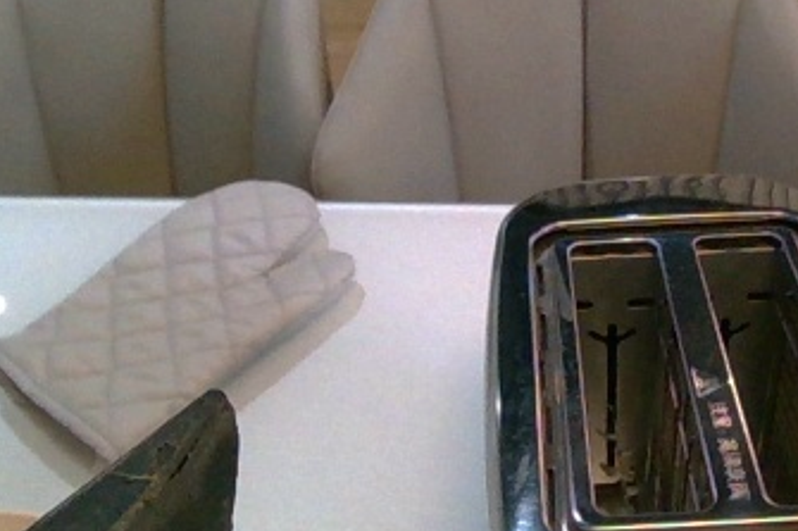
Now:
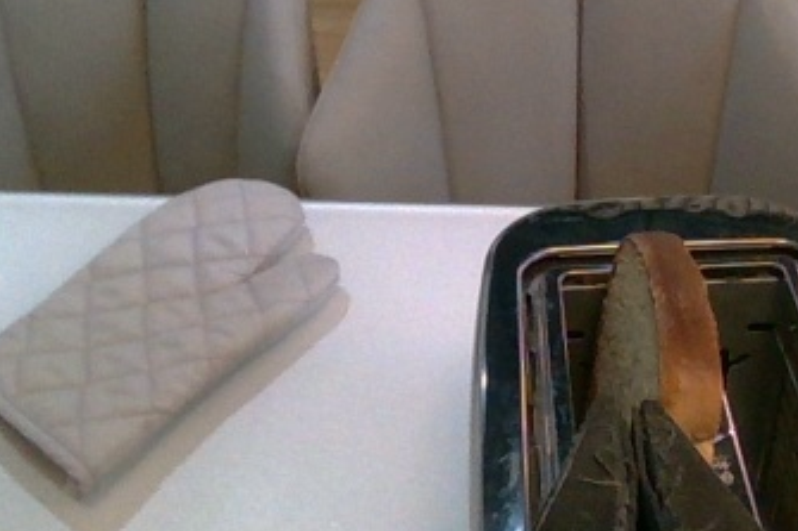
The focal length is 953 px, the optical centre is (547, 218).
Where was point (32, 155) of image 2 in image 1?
[53, 164]
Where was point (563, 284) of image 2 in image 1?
[572, 254]
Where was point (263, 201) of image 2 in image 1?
[279, 200]
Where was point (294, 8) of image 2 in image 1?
[307, 18]
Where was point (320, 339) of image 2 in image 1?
[336, 330]
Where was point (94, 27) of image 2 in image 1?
[113, 40]
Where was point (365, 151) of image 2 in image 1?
[377, 154]
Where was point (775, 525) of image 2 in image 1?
[776, 485]
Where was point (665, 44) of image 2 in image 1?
[668, 48]
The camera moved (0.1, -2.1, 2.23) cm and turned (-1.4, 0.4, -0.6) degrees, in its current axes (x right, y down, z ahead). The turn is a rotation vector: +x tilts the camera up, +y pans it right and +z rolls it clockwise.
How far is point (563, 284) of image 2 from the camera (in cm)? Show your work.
Same point in image 1: (572, 254)
Lens distortion: small
Without the rotation = (572, 254) rotated by (1.4, -0.4, 0.6) degrees = (565, 231)
Parallax in y = 231 − 284 = -53 px
Pixels from centre = 231 − 218 = 13 px
Depth = (focal length × move down − pixels from centre × move ahead) ÷ parallax = (953 × (-2.1) − 13 × 2.23) ÷ (-53) = (-2001.3 − 28.99) ÷ (-53) = -2030.29 ÷ (-53) = 38.3 cm
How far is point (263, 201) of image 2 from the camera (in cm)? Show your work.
Same point in image 1: (279, 200)
Lens distortion: small
Without the rotation = (279, 200) rotated by (1.4, -0.4, 0.6) degrees = (272, 174)
Parallax in y = 174 − 201 = -27 px
Pixels from centre = 174 − 218 = -44 px
Depth = (focal length × move down − pixels from centre × move ahead) ÷ parallax = (953 × (-2.1) − (-44) × 2.23) ÷ (-27) = (-2001.3 − (-98.12)) ÷ (-27) = -1903.18 ÷ (-27) = 70.5 cm
